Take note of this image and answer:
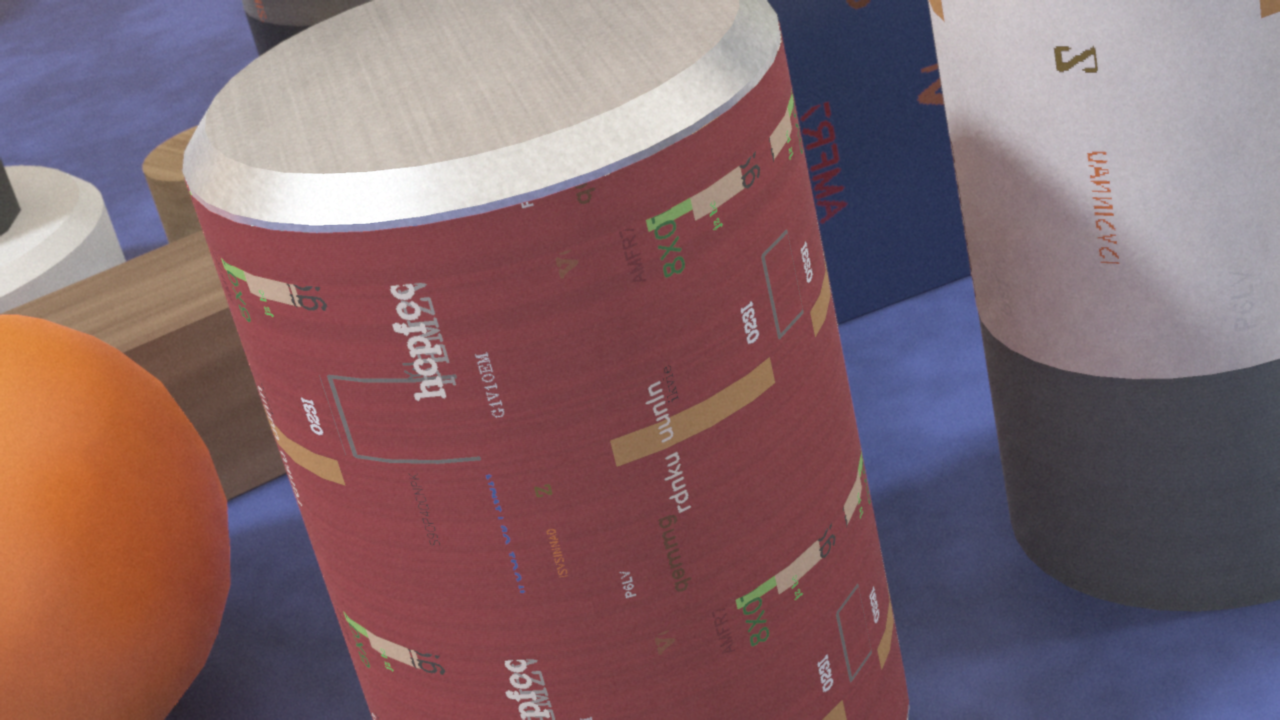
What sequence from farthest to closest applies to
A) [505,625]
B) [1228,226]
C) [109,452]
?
1. [109,452]
2. [1228,226]
3. [505,625]

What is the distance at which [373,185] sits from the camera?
0.224 metres

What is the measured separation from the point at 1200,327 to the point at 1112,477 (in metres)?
0.028

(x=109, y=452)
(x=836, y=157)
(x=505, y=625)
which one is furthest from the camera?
(x=836, y=157)

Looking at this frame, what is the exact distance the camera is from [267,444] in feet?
1.294

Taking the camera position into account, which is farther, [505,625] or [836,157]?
[836,157]

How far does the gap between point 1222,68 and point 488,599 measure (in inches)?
4.48

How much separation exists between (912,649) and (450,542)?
3.76 inches

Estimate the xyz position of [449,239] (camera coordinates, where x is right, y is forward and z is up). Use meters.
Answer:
(-0.020, 0.222, 0.013)

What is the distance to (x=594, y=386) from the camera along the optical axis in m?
0.232

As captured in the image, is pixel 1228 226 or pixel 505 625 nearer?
pixel 505 625

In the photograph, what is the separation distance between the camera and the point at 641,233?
22.7 cm

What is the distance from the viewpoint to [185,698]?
1.120 feet

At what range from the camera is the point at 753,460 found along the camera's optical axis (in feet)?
0.808

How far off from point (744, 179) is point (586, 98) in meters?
0.020

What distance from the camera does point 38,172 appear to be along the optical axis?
1.558 feet

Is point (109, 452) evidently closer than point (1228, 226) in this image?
No

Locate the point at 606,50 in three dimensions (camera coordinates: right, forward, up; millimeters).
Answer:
(-4, 242, 36)

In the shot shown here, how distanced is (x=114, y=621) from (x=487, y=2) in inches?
4.09

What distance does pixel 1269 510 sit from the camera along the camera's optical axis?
0.296 meters

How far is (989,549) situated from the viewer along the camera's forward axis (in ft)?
1.081

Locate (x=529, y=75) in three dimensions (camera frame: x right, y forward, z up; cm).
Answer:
(-1.3, 24.0, 3.3)

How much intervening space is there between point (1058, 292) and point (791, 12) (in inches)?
4.17
